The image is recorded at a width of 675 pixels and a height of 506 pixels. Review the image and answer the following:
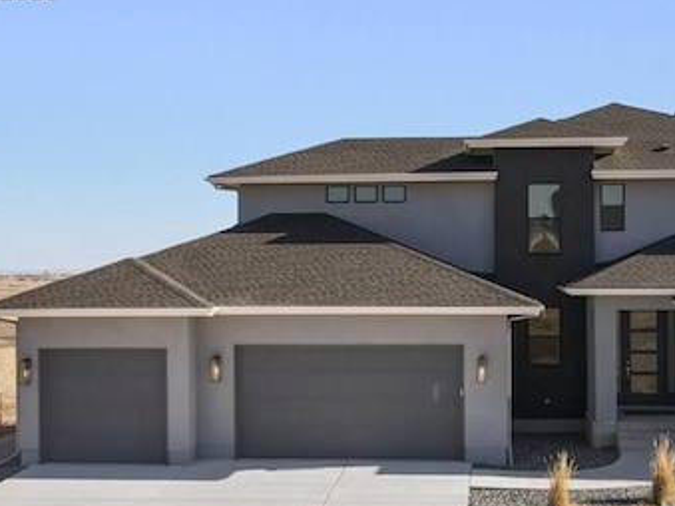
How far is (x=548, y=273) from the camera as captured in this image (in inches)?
714

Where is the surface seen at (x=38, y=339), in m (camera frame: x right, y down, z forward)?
(-5.34, 1.58, 16.29)

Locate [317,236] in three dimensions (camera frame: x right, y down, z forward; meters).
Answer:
(-0.40, -0.36, 18.72)

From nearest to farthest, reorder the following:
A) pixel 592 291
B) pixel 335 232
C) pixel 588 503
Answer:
pixel 588 503, pixel 592 291, pixel 335 232

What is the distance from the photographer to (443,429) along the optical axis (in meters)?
15.4

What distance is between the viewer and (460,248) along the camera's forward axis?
19103 mm

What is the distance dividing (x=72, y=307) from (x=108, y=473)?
294cm

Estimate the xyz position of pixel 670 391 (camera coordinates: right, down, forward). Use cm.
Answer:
(717, 299, 1770)

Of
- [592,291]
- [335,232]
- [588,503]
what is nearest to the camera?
[588,503]

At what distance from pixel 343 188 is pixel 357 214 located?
0.67m

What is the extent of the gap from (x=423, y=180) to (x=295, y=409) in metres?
6.14

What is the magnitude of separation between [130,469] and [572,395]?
8972 mm

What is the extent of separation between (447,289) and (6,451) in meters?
9.27

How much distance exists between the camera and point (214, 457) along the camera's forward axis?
15979mm

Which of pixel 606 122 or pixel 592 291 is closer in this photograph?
pixel 592 291

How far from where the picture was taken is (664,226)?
1835 centimetres

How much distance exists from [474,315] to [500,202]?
13.1 ft

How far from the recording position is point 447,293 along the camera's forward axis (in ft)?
50.6

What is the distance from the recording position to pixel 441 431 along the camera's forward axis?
15437mm

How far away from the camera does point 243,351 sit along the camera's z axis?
16.1 metres

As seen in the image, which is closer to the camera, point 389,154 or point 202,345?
point 202,345

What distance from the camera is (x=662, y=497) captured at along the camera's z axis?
1204cm
